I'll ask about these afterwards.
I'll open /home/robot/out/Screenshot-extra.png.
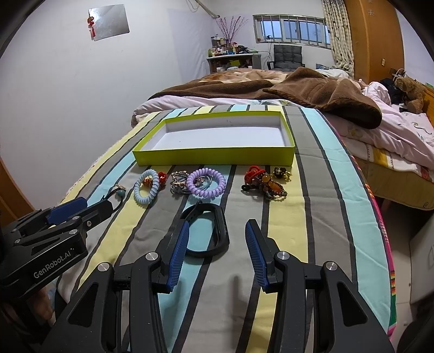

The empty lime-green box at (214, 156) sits 25cm from the camera.
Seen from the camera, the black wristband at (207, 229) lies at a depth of 18cm.
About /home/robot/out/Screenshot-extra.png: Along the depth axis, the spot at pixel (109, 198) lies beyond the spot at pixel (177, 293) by 12cm.
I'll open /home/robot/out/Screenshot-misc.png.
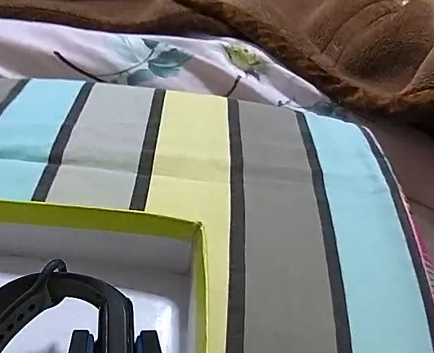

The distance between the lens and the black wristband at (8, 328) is 11cm.
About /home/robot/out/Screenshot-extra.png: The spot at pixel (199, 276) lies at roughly 14cm from the camera.
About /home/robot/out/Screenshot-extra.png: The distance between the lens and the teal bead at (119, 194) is 24cm.
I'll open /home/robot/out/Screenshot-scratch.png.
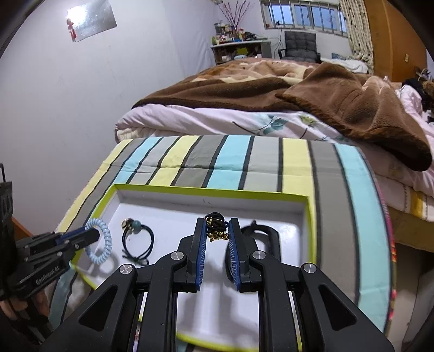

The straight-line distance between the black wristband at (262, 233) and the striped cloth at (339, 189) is 13cm.
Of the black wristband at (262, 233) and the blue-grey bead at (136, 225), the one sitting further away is the blue-grey bead.
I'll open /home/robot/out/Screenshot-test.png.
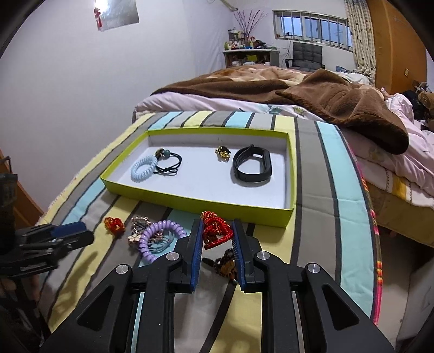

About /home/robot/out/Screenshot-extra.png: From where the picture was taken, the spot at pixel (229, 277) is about 14cm away.
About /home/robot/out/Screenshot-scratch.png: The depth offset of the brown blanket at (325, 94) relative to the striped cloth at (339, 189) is 21cm.
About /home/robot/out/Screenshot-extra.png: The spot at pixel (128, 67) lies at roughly 110cm from the camera.
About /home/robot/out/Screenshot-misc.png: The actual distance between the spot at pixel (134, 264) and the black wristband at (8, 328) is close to 7cm.
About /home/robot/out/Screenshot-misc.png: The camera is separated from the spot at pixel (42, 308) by 12cm.
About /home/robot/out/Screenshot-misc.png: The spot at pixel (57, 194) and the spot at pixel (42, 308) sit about 9cm from each other.
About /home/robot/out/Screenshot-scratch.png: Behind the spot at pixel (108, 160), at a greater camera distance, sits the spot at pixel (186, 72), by 124cm.
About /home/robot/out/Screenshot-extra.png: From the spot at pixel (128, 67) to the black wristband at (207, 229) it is 164cm.
